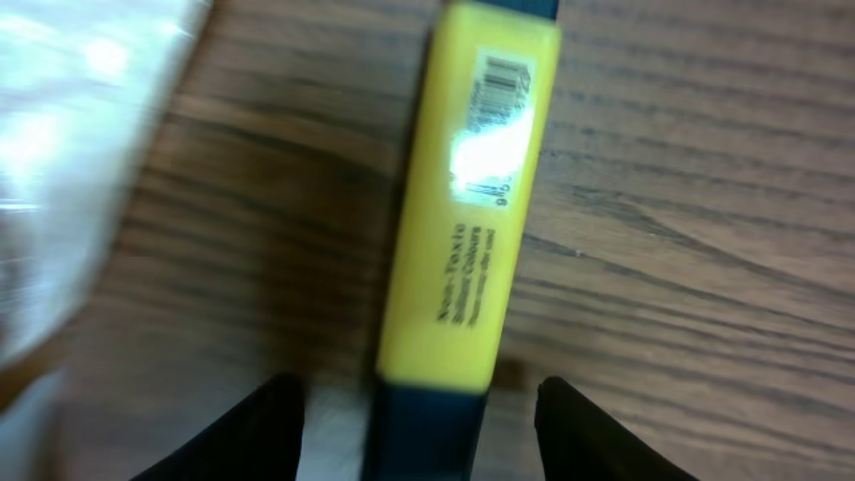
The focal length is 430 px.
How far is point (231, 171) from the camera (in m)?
0.094
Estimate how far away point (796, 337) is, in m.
0.114
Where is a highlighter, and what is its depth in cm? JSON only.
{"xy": [497, 38], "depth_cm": 7.9}
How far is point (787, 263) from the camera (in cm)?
11.1
